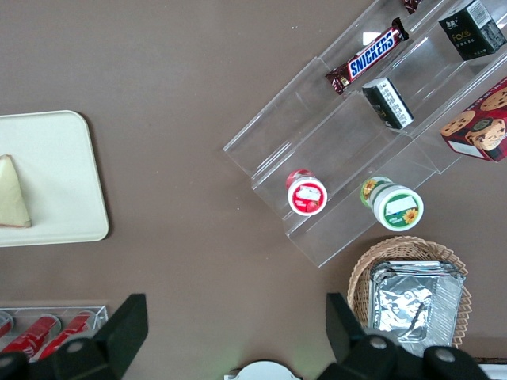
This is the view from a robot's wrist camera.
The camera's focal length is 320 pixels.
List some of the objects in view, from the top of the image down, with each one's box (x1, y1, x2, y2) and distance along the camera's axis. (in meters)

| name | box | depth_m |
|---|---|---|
| clear plastic organizer | [224, 0, 507, 266] | 0.572 |
| clear plastic bin | [224, 0, 455, 176] | 0.559 |
| chocolate bar | [326, 17, 409, 94] | 0.479 |
| chocolate bar | [362, 78, 414, 129] | 0.414 |
| white round container | [286, 169, 328, 216] | 0.393 |
| white round container | [361, 177, 424, 231] | 0.370 |
| brown wicker basket | [347, 236, 471, 347] | 0.605 |

